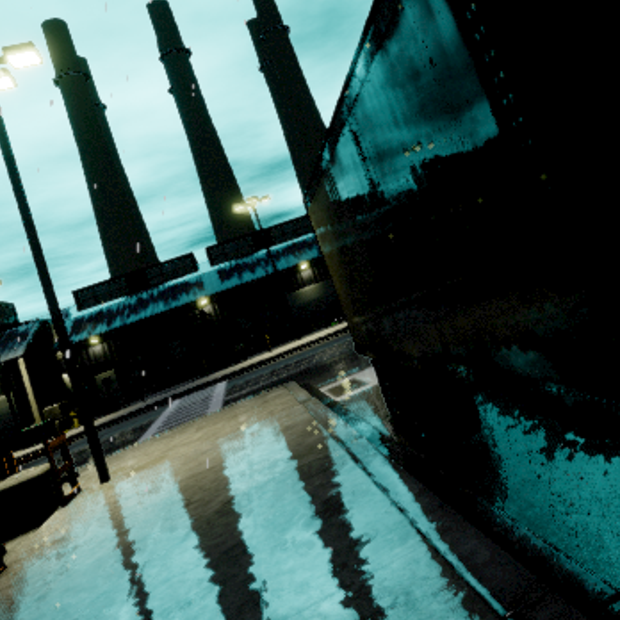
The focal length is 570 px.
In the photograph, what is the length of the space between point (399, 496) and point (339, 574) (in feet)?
3.67

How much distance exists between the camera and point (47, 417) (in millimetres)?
40690

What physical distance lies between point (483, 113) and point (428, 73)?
639mm

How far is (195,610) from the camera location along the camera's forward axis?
526cm

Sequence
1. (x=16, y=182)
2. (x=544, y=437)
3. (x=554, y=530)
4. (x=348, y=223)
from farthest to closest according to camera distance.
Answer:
(x=16, y=182), (x=348, y=223), (x=544, y=437), (x=554, y=530)

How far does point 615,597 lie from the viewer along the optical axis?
344 centimetres

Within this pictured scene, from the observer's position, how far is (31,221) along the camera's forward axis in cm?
1330

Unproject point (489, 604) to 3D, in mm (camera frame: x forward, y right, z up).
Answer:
(3534, 1055, -1647)

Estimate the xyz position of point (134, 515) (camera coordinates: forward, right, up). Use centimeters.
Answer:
(938, -248, -286)

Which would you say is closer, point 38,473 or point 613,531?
point 613,531

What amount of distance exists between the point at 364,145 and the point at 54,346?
45.8m

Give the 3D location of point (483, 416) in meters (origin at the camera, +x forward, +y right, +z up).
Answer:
(7.93, 2.40, -1.38)

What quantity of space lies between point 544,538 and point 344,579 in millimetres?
1511

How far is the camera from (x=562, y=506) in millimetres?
4775

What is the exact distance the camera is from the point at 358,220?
6449 millimetres

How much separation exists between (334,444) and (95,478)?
813 centimetres

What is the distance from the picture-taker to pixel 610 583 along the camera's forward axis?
3.67 m

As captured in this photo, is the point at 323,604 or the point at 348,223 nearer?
the point at 323,604

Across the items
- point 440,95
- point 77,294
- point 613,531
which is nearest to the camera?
point 440,95

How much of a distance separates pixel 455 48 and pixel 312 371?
734 inches

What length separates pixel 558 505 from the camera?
4.82m

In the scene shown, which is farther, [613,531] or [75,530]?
[75,530]

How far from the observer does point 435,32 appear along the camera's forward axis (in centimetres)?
295
